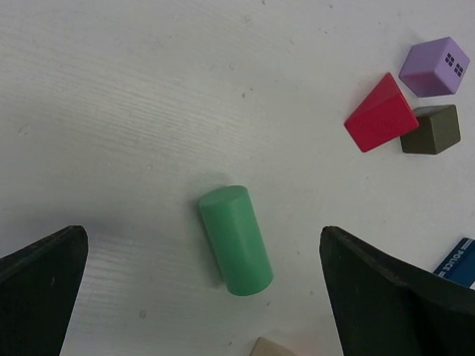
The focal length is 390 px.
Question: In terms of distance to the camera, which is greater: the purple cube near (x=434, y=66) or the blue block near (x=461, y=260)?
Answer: The blue block, by depth.

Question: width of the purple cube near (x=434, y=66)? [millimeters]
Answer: About 42 mm across.

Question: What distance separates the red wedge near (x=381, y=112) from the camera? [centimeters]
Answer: About 26.2 cm.

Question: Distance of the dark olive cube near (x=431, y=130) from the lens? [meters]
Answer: It's about 0.272 m away.

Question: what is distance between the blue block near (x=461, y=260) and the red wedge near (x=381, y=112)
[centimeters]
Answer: It's about 16.4 cm.

